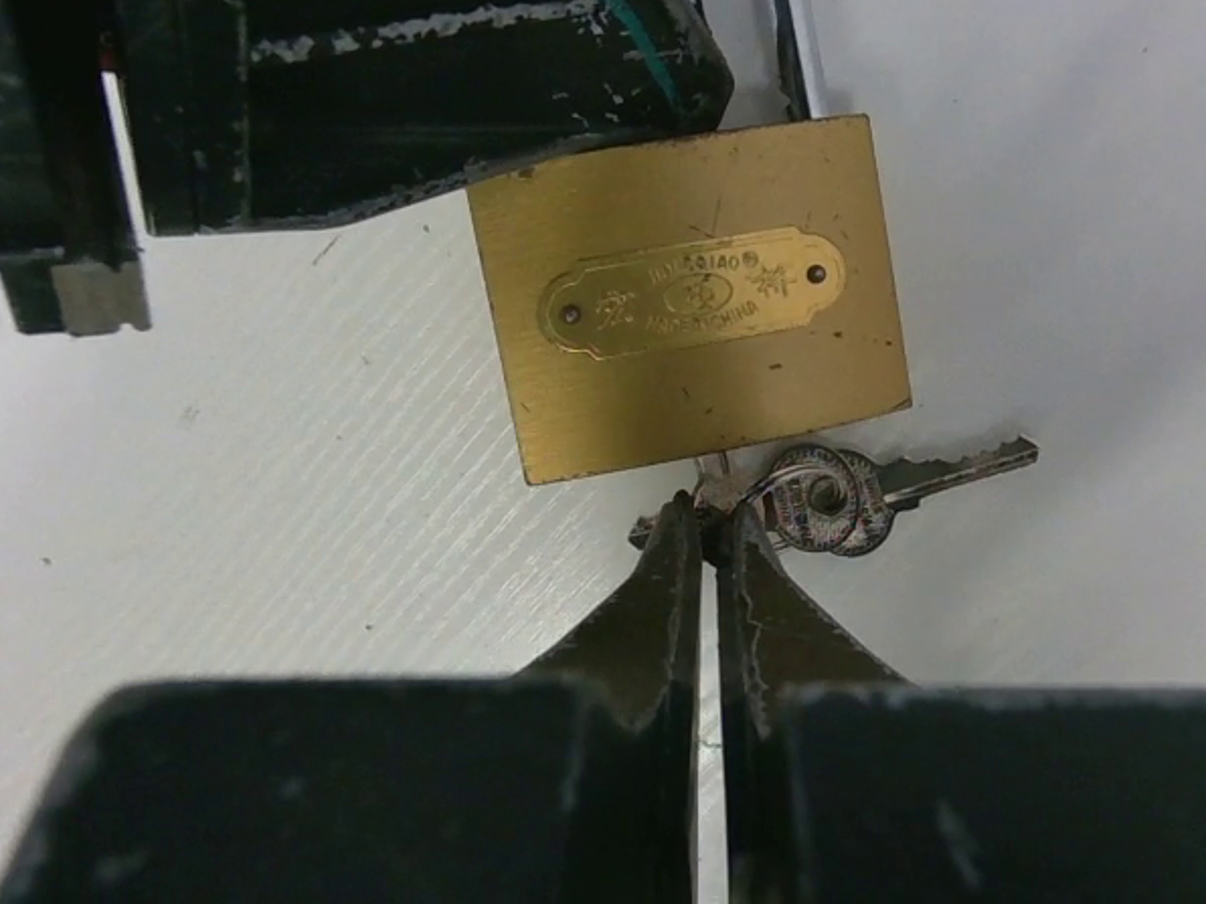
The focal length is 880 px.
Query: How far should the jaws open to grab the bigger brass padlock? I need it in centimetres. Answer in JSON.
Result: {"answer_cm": 6.3}
